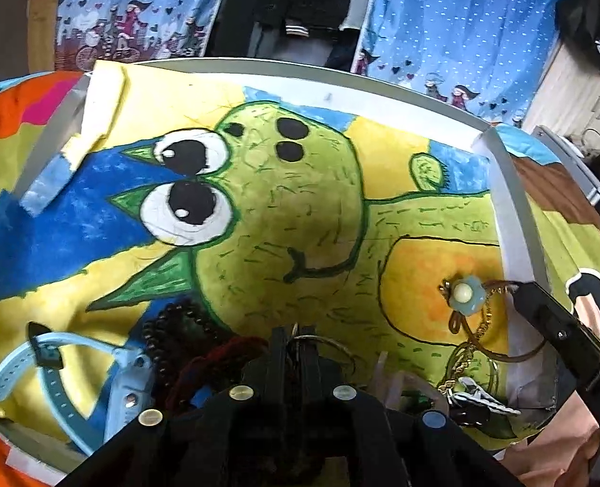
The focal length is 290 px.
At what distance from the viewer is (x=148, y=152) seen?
6.69 inches

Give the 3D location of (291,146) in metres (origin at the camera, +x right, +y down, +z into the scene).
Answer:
(-0.005, -0.066, 0.191)

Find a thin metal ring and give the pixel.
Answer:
(325, 344)

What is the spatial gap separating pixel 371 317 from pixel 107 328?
14.2 centimetres

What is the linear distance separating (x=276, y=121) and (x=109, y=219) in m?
0.131

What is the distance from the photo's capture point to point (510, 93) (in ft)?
2.210

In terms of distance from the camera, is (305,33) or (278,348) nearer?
(278,348)

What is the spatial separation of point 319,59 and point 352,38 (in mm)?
149

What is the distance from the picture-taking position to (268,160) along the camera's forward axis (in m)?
0.182

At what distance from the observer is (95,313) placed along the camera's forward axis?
0.124 m

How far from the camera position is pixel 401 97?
0.205 meters

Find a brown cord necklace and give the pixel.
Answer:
(466,297)

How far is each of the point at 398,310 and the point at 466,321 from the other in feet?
0.177

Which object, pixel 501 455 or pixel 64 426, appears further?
pixel 501 455

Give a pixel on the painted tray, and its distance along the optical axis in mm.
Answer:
(511,206), 195 mm

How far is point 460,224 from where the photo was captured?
194 mm

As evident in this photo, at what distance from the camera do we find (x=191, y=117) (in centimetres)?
18.4

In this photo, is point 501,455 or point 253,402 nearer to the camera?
point 253,402

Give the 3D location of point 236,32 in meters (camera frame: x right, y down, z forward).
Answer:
(-0.180, -0.634, 0.689)

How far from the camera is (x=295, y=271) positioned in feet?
0.510
